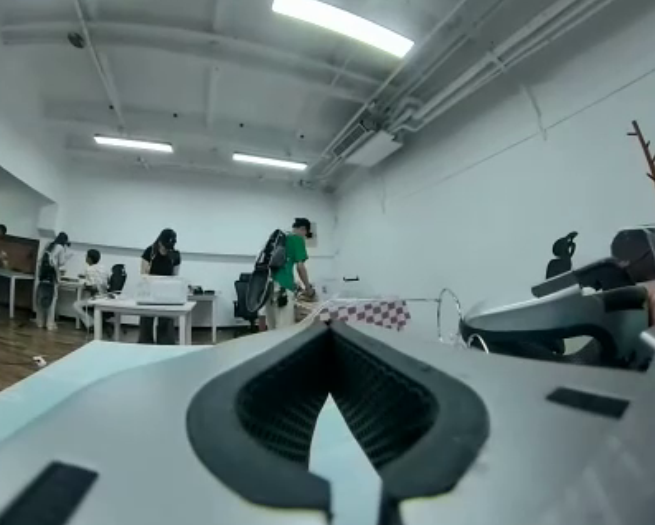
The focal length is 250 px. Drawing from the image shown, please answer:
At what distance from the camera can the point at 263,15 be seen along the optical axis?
5.632ft

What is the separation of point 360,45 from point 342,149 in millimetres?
1580

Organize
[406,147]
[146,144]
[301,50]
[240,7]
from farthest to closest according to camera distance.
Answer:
[406,147], [146,144], [301,50], [240,7]

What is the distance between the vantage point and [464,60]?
2.118 m

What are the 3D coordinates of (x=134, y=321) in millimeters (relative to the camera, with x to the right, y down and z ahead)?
(-3059, 1084, 3511)

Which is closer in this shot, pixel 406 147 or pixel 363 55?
pixel 363 55

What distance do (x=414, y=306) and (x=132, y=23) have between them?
482.3cm

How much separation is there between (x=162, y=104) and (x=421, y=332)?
192.61 inches

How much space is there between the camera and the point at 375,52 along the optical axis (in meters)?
2.258

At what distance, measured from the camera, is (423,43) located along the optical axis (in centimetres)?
167.5

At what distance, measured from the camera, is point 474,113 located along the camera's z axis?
241.6cm

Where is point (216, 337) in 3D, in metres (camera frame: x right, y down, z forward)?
(-1.651, 1.188, 3.677)

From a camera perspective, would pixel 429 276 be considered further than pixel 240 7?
Yes

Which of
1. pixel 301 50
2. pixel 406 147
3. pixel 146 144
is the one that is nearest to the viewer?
pixel 301 50

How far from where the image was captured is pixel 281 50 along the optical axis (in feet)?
6.832

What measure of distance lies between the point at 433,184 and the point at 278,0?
2799 millimetres

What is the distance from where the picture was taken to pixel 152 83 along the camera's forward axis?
7.467 feet

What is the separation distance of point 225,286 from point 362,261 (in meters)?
2.476

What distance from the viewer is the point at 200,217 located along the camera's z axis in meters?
4.080

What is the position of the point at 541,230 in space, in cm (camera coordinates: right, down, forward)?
(209.6, -20.8, 201.4)

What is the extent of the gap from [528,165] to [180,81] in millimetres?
4241

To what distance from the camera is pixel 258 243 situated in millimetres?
4548

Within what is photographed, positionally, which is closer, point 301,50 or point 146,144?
point 301,50
